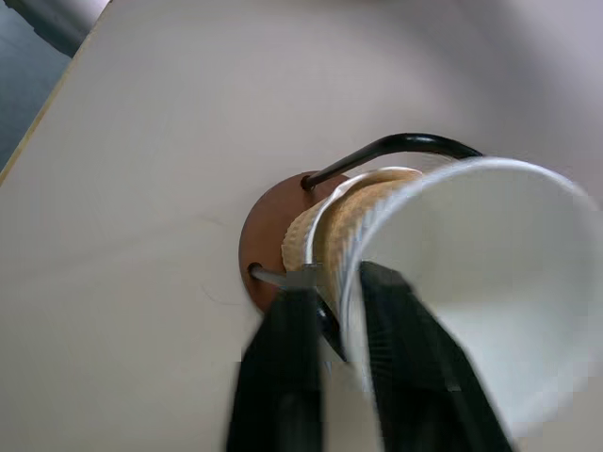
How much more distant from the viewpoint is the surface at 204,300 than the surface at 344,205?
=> It's 9.8 cm deeper.
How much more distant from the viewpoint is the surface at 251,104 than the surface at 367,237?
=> It's 14.2 cm deeper.
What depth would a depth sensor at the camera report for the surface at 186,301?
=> Estimated at 22.4 cm.
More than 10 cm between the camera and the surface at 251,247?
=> Yes.
